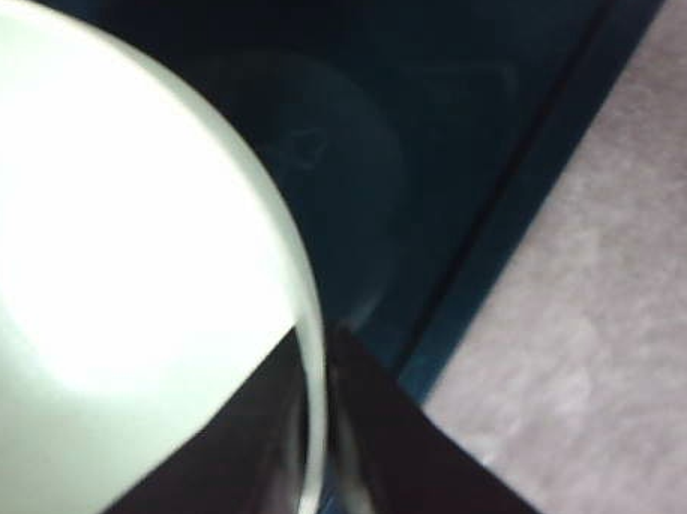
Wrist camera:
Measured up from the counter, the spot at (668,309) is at zero inches.
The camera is seven inches above the counter.
